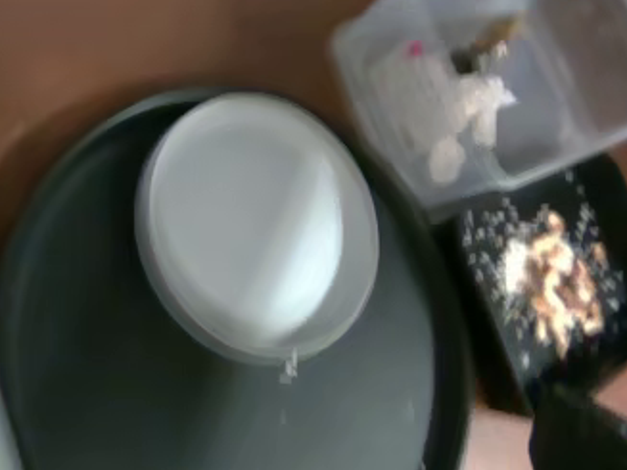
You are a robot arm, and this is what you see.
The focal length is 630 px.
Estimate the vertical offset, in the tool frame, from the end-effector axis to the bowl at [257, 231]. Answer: down 14.5 centimetres
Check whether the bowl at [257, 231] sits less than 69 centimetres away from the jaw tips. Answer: yes
